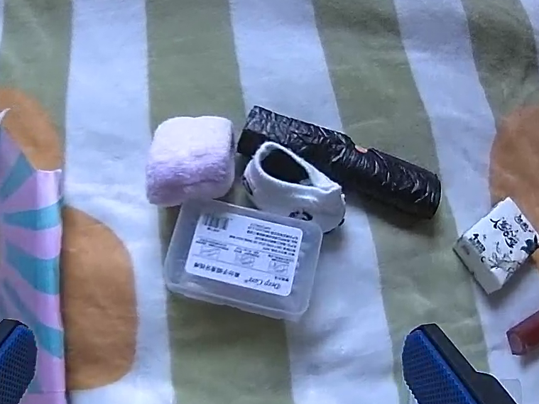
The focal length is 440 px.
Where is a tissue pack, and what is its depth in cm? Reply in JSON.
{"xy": [498, 245], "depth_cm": 25.9}
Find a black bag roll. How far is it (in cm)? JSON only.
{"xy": [342, 169], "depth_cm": 28.1}
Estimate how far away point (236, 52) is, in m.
0.33
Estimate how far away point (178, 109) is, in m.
0.32
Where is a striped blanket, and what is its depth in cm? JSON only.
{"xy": [257, 2], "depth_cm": 33.2}
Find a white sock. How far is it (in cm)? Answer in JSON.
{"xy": [296, 190], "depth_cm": 25.8}
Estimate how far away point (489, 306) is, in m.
0.26
